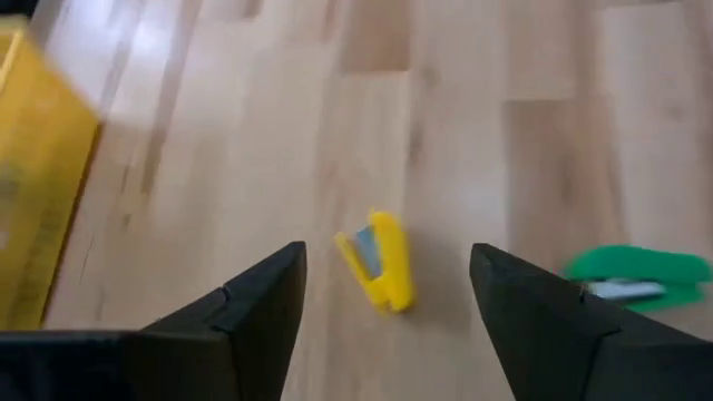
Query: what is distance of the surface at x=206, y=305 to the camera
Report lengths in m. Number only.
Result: 0.068
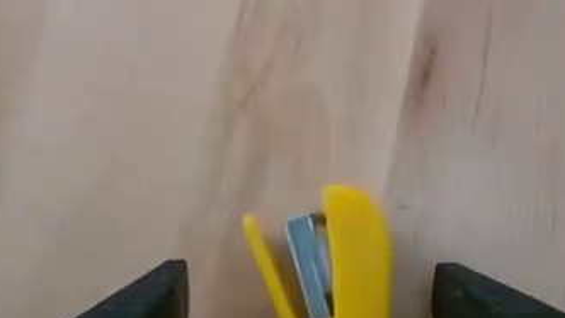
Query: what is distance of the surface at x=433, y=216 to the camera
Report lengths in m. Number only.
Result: 0.118
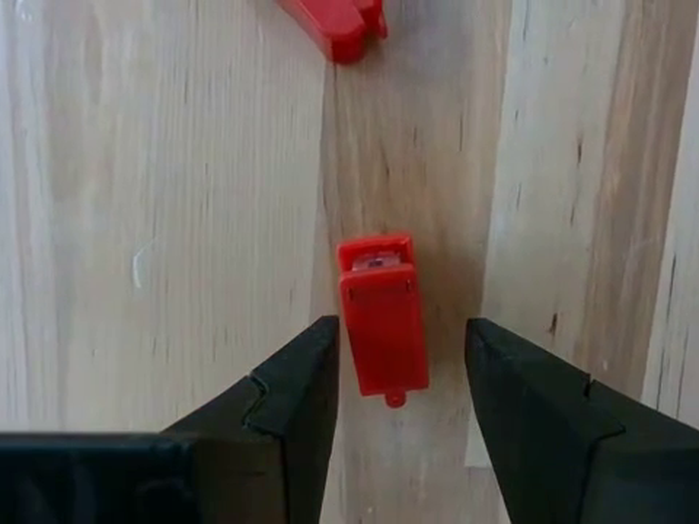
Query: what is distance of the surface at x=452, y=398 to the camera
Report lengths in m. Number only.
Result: 0.122
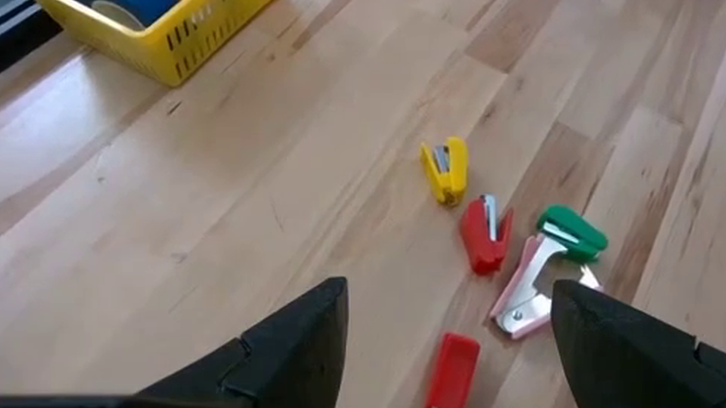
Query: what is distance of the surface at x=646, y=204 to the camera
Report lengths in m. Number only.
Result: 0.285
